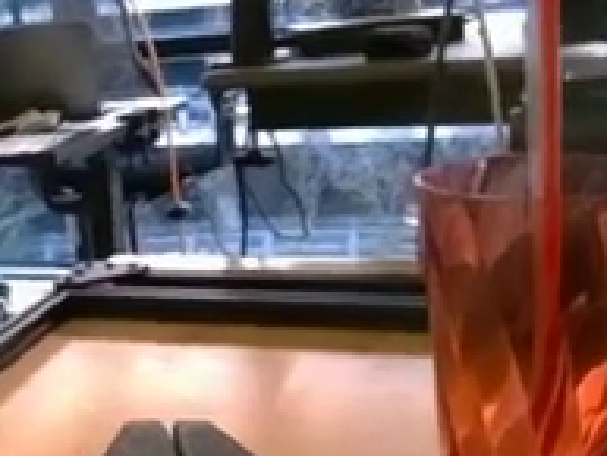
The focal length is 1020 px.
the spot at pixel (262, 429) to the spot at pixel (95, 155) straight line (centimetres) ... 175
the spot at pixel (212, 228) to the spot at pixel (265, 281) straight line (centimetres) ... 196
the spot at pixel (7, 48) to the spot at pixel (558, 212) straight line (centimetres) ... 192
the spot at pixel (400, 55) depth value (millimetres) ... 1021
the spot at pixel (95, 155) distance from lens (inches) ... 89
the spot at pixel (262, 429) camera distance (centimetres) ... 59
